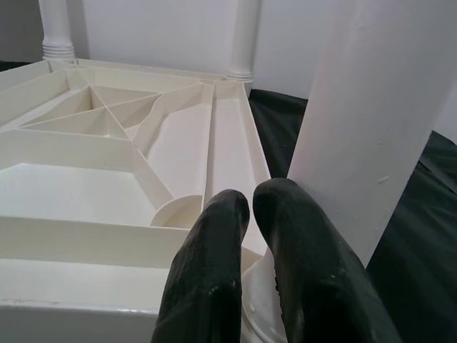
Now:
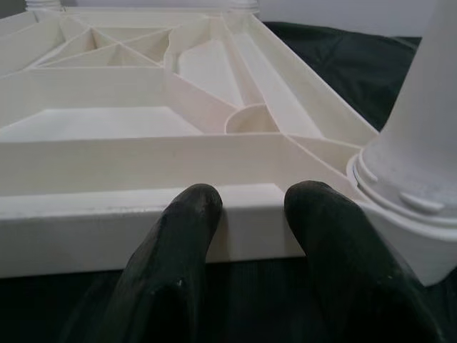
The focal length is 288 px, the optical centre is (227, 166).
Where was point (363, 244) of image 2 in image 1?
on the gripper
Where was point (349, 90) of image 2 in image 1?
hidden
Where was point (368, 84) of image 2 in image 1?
hidden
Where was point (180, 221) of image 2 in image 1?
on the gripper
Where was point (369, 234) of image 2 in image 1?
on the gripper
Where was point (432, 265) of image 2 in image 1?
out of view
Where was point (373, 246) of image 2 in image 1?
on the gripper
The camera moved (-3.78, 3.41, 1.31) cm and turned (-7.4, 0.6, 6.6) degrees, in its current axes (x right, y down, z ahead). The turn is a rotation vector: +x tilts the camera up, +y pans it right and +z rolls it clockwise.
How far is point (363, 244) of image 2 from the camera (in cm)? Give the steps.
Match in image 1: it moves with the camera, so can't triangulate
Depth by eye ≈ 6.3 cm
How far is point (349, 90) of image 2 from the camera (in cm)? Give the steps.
Match in image 1: hidden, so can't triangulate
Depth by eye ≈ 29.3 cm
